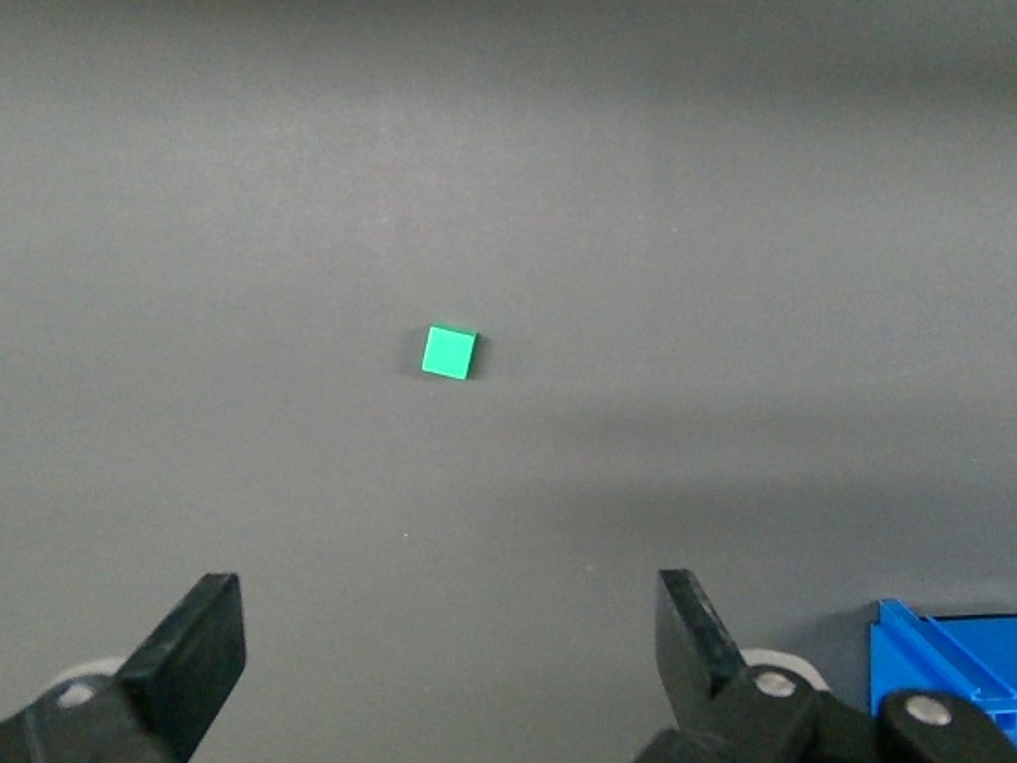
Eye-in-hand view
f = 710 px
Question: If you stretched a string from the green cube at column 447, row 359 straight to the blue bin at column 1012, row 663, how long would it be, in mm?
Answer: 484

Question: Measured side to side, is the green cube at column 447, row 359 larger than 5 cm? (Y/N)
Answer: N

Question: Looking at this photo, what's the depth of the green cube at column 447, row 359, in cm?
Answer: 57.4

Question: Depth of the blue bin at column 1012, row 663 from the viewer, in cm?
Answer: 52.5

